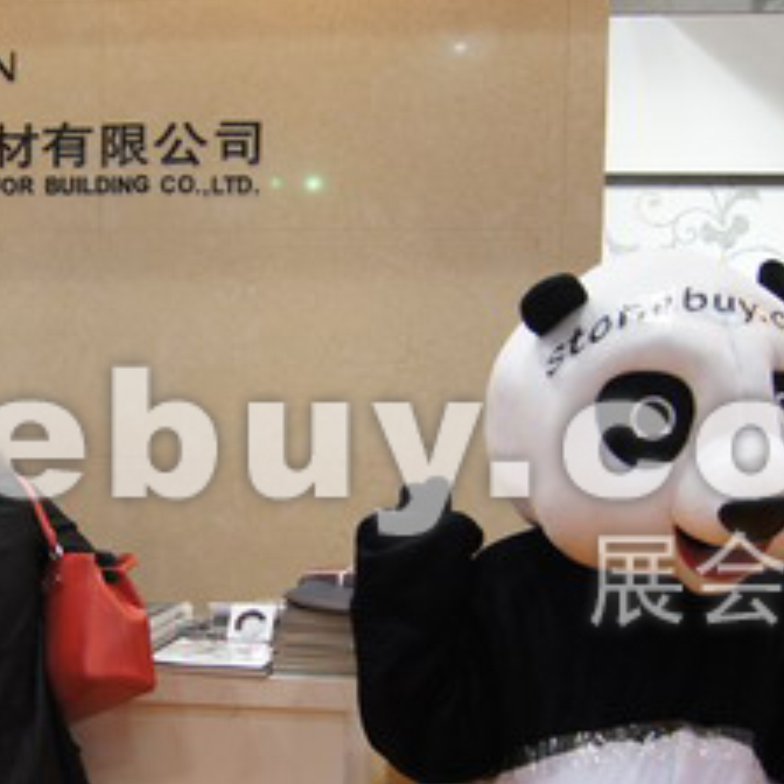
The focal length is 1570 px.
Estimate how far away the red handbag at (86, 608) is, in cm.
253.0
